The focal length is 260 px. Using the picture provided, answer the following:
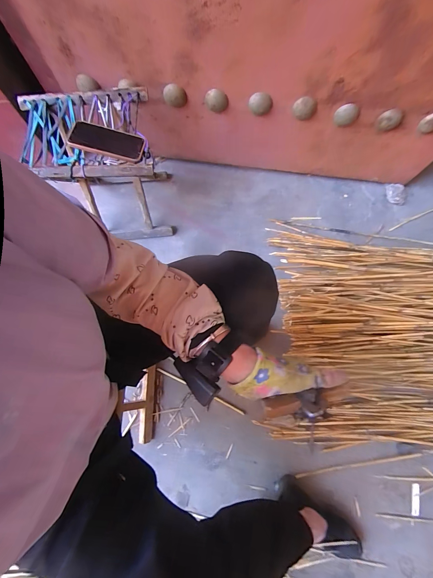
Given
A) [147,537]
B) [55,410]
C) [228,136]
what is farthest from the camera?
[228,136]

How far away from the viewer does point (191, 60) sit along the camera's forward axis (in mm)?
623

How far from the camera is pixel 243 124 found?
0.766 m

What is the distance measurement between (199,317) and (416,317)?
2.351ft

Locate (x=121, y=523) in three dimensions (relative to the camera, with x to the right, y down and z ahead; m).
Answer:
(-0.135, 0.333, 0.367)

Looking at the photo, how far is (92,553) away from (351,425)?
65.2 centimetres

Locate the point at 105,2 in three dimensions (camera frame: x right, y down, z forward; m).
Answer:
(-0.233, -0.601, 0.540)

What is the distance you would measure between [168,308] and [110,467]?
291mm

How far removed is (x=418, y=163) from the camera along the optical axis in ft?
2.711

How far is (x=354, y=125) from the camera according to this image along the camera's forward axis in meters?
0.728

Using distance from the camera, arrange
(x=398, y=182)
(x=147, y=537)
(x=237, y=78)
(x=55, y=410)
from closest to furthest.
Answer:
(x=55, y=410) → (x=147, y=537) → (x=237, y=78) → (x=398, y=182)

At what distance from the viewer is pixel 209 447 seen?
73.9cm

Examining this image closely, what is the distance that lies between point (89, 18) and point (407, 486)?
1409mm

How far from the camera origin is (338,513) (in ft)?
2.225

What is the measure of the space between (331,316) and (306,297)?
0.285ft

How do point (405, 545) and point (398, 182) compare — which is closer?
point (405, 545)

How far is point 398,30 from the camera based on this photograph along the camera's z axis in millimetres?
519

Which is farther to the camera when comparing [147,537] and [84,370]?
[147,537]

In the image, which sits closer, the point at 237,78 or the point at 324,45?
the point at 324,45

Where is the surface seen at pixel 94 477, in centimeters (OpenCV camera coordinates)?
(-18.5, 28.5, 38.9)

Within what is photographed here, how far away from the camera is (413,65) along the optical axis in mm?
571

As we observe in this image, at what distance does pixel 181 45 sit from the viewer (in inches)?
23.39

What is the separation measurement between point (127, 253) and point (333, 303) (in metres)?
0.610
